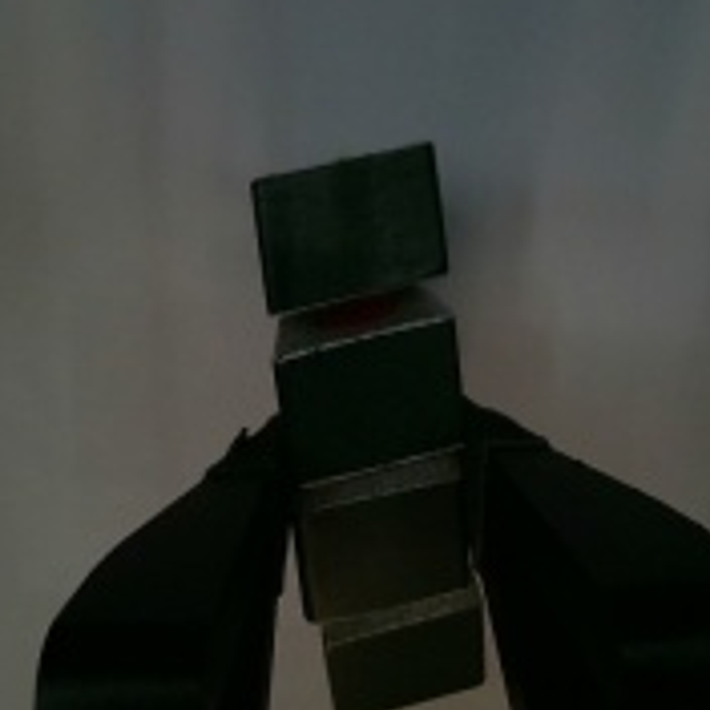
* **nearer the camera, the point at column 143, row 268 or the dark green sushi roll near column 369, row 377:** the dark green sushi roll near column 369, row 377
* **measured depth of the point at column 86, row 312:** 19 centimeters
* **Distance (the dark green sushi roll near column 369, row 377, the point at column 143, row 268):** 11 centimeters
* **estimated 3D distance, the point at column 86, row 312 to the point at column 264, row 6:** 9 centimeters
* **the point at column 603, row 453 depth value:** 19 centimeters
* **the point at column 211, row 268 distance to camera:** 19 centimeters
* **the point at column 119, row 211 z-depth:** 19 centimeters
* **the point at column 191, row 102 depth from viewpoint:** 18 centimeters
